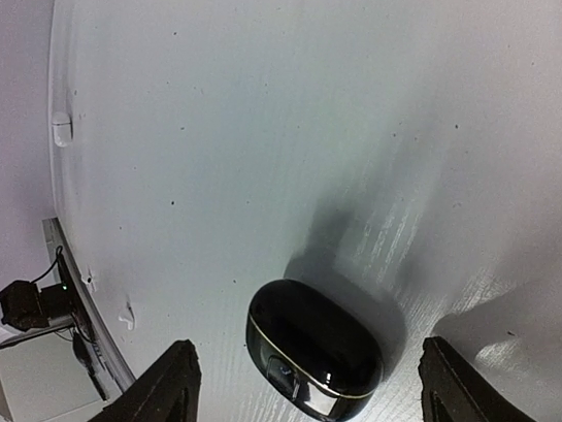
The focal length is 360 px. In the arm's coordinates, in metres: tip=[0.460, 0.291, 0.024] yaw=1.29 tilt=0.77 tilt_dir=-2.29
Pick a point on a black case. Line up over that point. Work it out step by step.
Black case: at (321, 358)
Spot straight below the gripper: (322, 353)
Error right in the picture ≈ 0.000 m
Error up in the picture ≈ -0.002 m
Picture right, in the arm's axes = (cos(yaw), sin(yaw)) = (cos(1.29), sin(1.29)) = (0.277, 0.961)
Picture up, in the arm's axes = (-sin(yaw), cos(yaw)) = (-0.961, 0.277)
Move = error right × picture right + error up × picture up = 0.000 × (0.277, 0.961) + (-0.002) × (-0.961, 0.277) = (0.002, -0.001) m
New position = tip + move = (0.460, 0.291) + (0.002, -0.001) = (0.462, 0.290) m
Distance to move = √(0.002² + (-0.001)²) = 0.002 m
Lined up already (within 0.02 m)? 0.002 < 0.02, so yes
